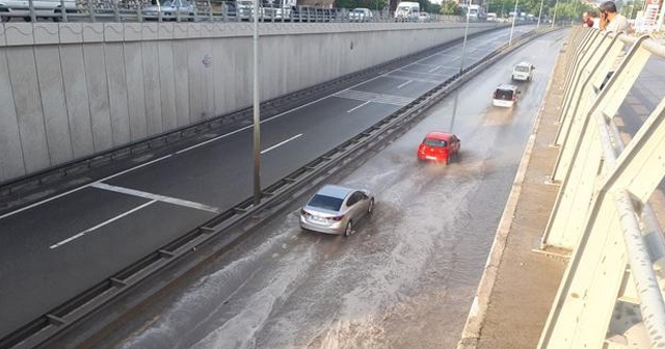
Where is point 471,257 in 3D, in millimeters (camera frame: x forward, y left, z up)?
(15141, -4181, -2490)

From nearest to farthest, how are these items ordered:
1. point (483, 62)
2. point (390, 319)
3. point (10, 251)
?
point (390, 319)
point (10, 251)
point (483, 62)

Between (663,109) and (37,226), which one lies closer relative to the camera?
(663,109)

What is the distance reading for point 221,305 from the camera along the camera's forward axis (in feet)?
40.8

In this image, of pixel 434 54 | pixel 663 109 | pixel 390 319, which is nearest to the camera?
pixel 663 109

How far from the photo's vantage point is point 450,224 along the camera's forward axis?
684 inches

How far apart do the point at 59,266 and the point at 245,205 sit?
612cm

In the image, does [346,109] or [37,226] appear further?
[346,109]

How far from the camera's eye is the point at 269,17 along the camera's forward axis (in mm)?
35750

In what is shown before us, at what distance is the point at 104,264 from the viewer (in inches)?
551

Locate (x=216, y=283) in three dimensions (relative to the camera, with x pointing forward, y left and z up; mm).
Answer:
(13430, 3098, -2903)

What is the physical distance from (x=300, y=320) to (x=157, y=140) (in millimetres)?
15973

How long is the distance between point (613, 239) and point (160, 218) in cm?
1467

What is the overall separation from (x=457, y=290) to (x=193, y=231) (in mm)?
7886

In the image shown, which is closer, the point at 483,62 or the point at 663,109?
the point at 663,109

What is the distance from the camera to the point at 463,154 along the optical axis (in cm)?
2609

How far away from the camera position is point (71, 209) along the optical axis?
17.2 m

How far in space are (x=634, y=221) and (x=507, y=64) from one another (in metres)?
61.3

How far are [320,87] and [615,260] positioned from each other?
124ft

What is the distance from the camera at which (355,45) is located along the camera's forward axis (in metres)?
50.0

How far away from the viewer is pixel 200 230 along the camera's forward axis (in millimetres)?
15477

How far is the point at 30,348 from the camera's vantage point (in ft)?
32.9

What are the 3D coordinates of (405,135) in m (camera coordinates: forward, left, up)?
(29.33, -4.28, 2.28)
